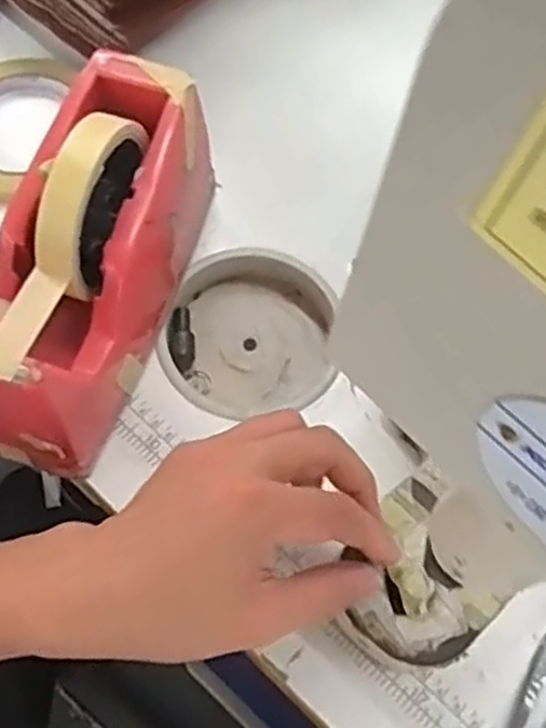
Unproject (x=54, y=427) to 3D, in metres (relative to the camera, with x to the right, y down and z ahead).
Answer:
(-0.102, 0.029, 0.363)

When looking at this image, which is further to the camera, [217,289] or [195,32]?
[195,32]

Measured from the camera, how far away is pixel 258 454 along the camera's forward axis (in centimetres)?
33.9

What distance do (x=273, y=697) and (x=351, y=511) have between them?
2.339ft

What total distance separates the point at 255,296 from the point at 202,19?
0.203m

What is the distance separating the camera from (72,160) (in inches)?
13.43

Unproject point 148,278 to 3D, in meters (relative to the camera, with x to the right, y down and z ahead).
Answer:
(-0.067, -0.046, 0.415)

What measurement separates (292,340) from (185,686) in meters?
0.657

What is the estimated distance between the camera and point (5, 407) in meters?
0.348

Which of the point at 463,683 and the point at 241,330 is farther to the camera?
the point at 241,330

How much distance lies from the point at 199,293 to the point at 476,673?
25.5cm

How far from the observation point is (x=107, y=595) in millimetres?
317

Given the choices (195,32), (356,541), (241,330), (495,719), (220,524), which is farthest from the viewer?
(195,32)

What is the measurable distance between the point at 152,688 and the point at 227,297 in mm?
668

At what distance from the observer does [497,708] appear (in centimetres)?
37.9

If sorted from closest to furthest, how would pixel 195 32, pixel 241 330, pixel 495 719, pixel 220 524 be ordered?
pixel 220 524 < pixel 495 719 < pixel 241 330 < pixel 195 32

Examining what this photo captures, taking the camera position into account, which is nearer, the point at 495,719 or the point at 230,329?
the point at 495,719

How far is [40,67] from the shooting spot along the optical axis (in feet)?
1.629

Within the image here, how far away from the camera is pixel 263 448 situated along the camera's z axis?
1.123 ft

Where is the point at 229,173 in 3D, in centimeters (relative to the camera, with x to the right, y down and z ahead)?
(-3.4, -14.8, 60.3)

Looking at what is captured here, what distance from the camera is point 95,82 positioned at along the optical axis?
1.294 feet

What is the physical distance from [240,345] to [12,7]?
280 mm

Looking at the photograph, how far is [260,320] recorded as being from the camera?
468 millimetres
